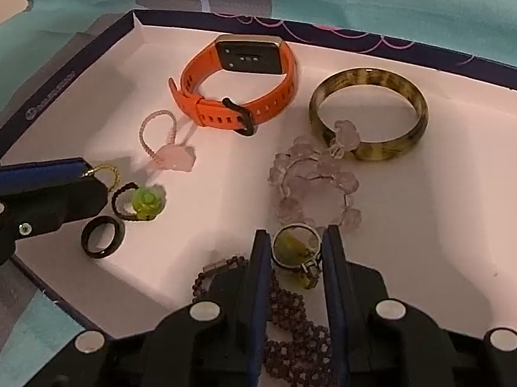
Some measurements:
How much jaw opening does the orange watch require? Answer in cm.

Best guess: 6.8 centimeters.

